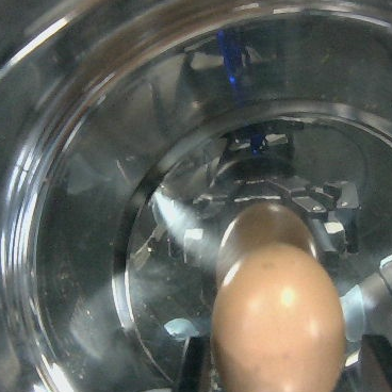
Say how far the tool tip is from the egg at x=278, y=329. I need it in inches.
1.4 in.

